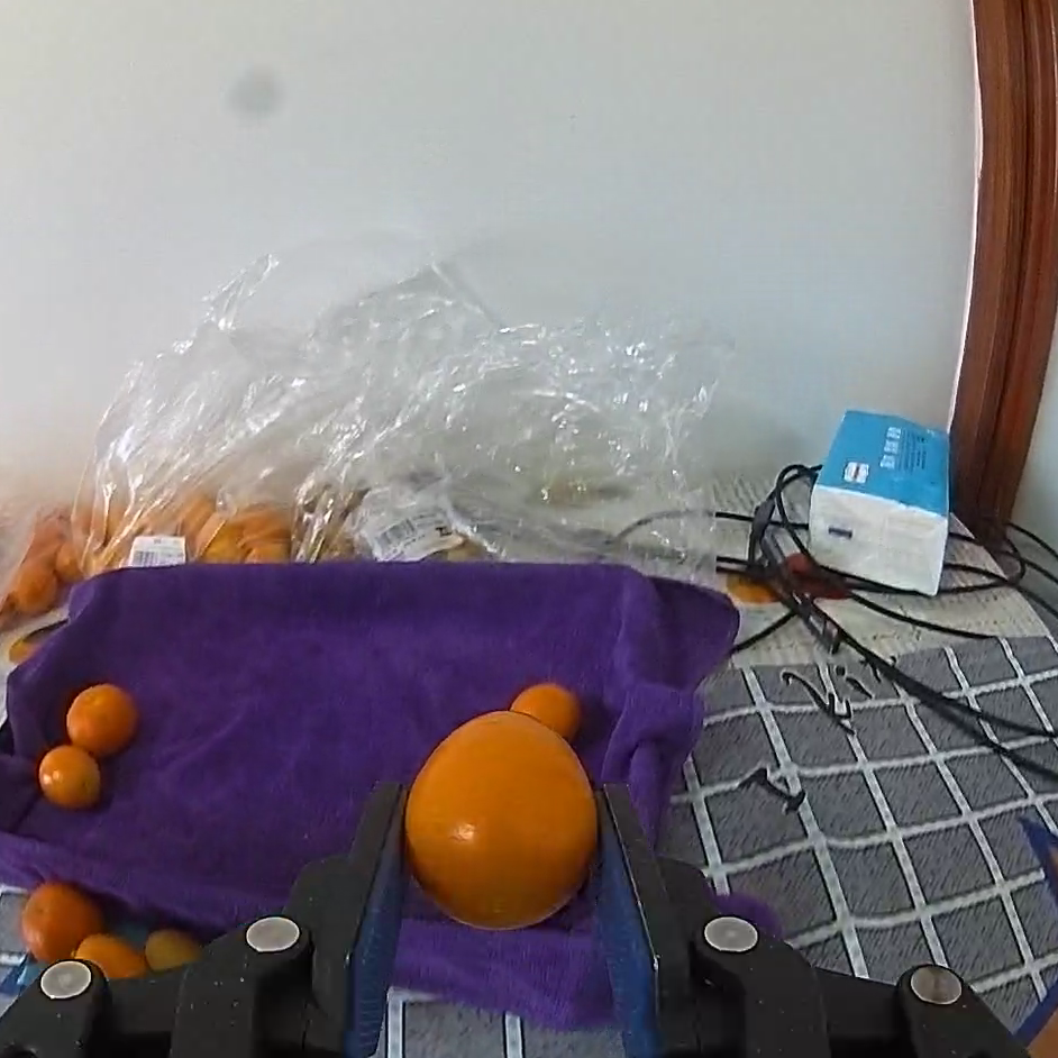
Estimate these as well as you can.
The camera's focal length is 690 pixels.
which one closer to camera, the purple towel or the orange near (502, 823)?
The orange.

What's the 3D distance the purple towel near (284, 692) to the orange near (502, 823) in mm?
270 millimeters.

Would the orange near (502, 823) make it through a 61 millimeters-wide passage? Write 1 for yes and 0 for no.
1

